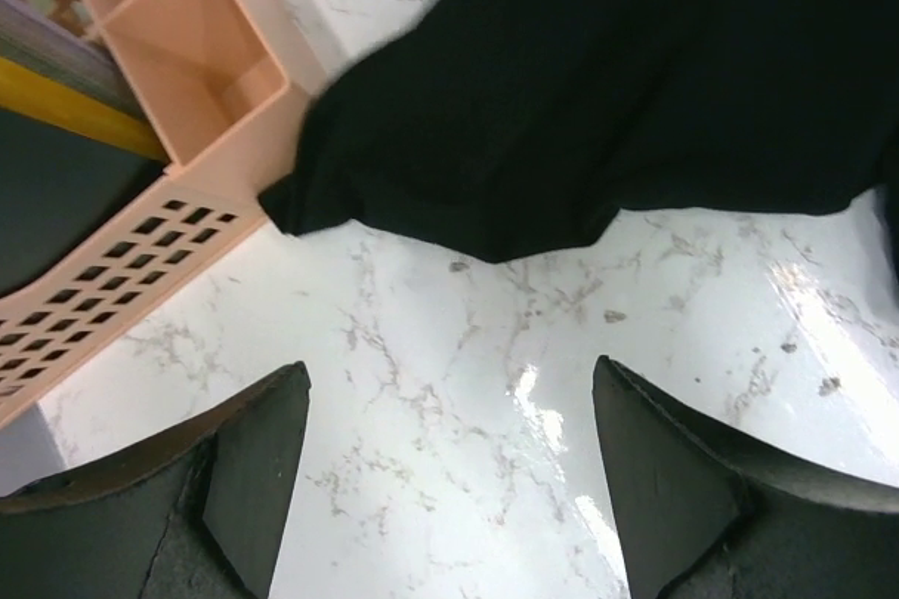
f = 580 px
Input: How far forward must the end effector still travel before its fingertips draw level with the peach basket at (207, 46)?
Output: ~0.22 m
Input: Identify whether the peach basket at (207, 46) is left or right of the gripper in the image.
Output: left
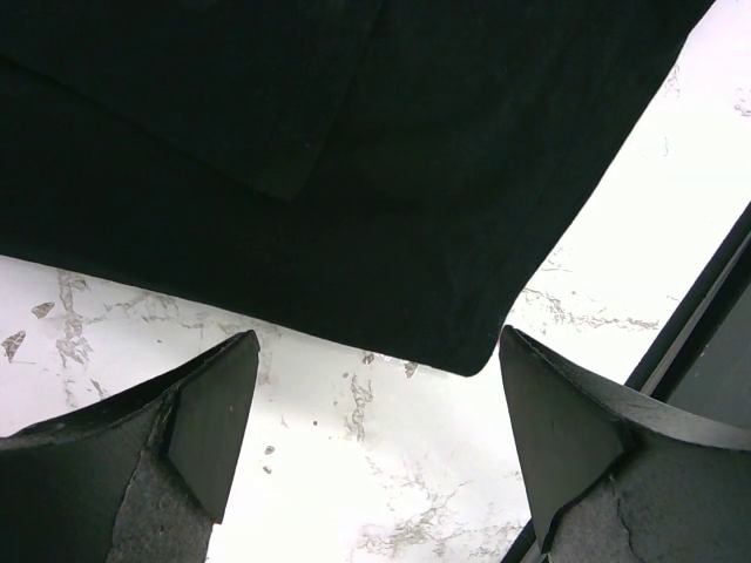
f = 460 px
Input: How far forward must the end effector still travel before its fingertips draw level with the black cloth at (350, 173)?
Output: ~0.09 m
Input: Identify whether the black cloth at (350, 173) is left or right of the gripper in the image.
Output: left
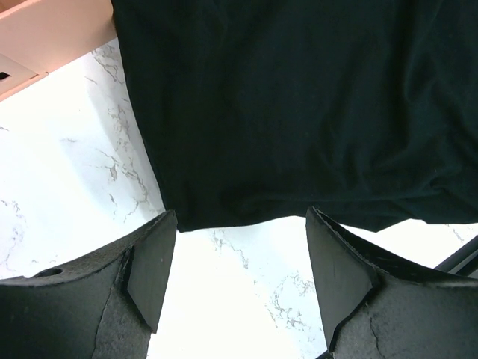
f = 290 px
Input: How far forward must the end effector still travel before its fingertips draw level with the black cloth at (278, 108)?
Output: ~0.14 m
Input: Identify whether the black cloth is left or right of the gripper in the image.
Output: right
